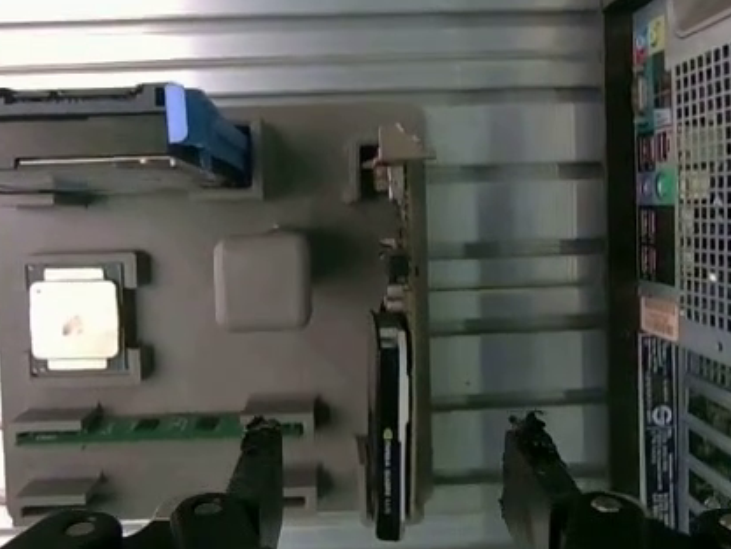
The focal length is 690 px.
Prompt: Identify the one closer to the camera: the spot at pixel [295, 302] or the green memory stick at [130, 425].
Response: spot at pixel [295, 302]

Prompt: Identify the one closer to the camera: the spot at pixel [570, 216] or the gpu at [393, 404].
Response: gpu at [393, 404]

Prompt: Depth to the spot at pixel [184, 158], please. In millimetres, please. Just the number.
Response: 206

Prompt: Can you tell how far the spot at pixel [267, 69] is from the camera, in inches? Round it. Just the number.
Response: 14

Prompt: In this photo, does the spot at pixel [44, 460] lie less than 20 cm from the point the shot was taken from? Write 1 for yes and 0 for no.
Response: 0

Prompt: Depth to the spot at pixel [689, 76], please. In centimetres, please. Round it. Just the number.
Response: 28

